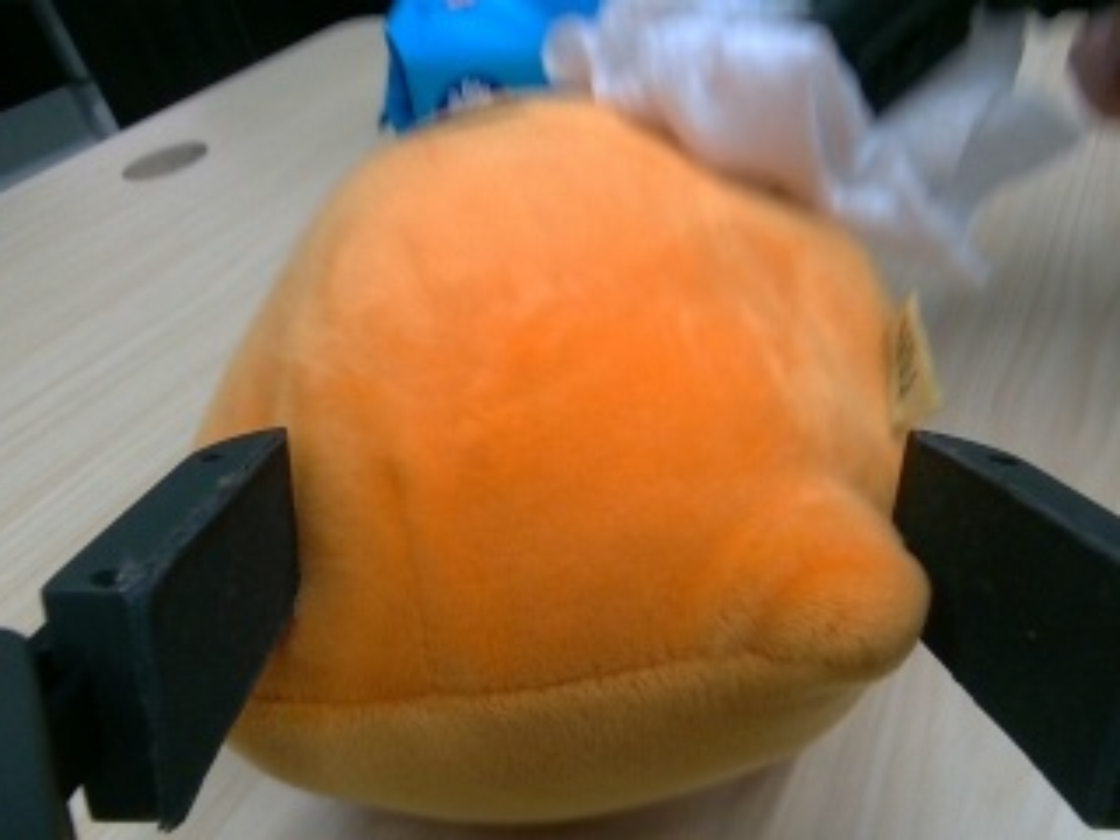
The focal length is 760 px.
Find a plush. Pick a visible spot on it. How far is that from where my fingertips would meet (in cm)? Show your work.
Where the fingertips would meet: pixel (589, 470), depth ≈ 11.4 cm
Plush: pixel (565, 355), depth ≈ 11.1 cm
Forward = object depth − fingertip depth = 11.1 − 11.4 = -0.3 cm
Right of the fingertips ≈ -0.4 cm
Down from the fingertips ≈ -1.7 cm
Straight-line distance = √(forward² + right² + down²) = √((-0.3)² + (-0.4)² + (-1.7)²) = 1.8 cm
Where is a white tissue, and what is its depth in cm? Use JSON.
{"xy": [722, 71], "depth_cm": 12.8}
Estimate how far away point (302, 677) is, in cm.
9.2
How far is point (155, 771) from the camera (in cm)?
6.2
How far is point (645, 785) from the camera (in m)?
0.09
